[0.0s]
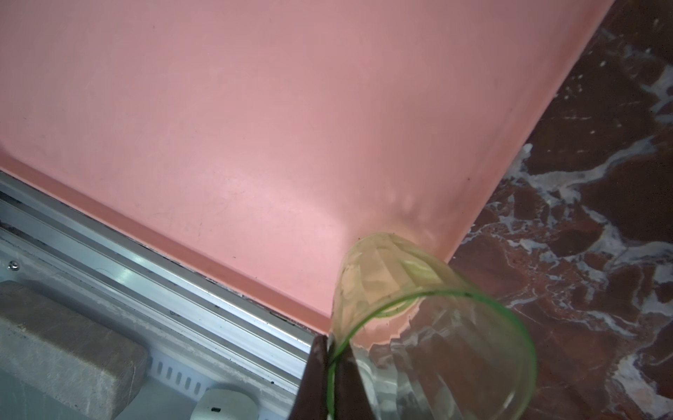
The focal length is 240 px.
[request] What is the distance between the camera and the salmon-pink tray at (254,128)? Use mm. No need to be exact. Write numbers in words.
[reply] One hundred sixty-five millimetres.
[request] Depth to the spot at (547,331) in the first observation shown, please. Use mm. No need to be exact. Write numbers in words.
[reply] One hundred seventy-three millimetres.
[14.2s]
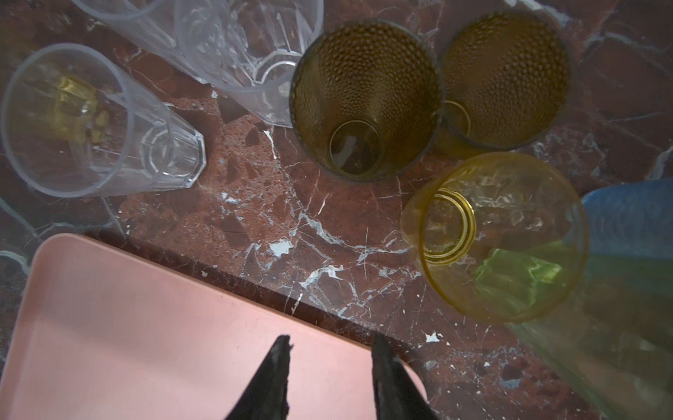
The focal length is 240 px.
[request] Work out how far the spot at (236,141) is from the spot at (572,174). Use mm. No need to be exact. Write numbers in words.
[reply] Two hundred ninety-nine millimetres.
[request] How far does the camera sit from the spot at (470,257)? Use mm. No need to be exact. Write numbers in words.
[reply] Two hundred eleven millimetres.
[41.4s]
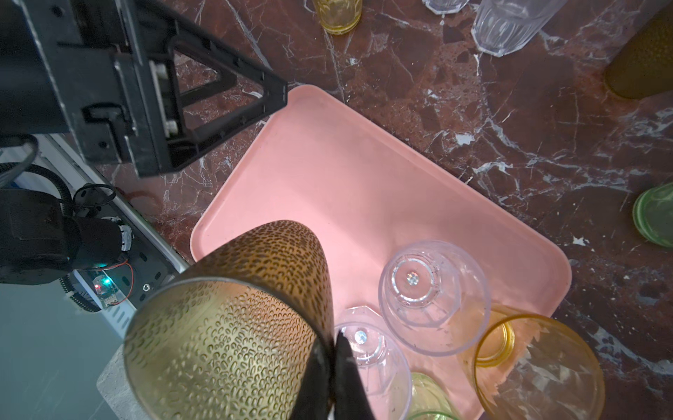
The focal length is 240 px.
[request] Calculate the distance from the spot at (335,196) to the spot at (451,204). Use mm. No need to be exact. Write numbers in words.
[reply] One hundred thirty-eight millimetres.
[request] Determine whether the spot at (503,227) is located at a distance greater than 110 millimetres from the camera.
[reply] Yes.
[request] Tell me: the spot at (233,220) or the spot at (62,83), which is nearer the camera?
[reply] The spot at (62,83).
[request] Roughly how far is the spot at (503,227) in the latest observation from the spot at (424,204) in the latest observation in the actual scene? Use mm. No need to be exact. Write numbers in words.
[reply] Eighty-seven millimetres.
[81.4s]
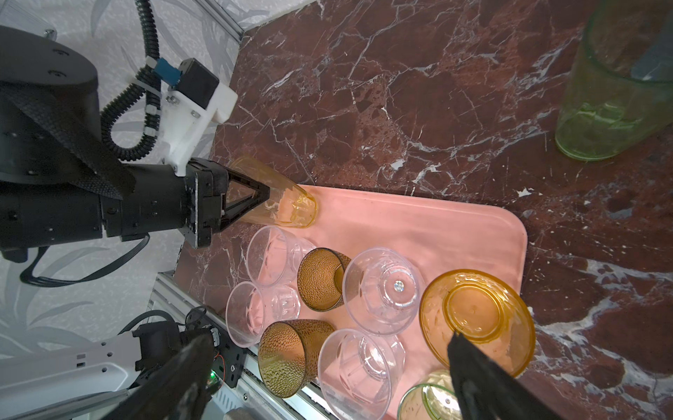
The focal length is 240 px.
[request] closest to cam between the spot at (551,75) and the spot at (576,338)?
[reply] The spot at (576,338).
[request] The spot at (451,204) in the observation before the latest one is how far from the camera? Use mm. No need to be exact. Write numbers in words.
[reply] Two hundred seventy-seven millimetres.
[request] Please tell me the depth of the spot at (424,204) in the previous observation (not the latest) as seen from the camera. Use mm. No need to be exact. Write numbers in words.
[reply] Two hundred eighty-three millimetres.
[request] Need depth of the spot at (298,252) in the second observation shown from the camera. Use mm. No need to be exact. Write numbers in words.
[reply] Two hundred twenty-one millimetres.
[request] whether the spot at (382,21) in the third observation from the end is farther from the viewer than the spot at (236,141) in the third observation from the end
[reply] No.
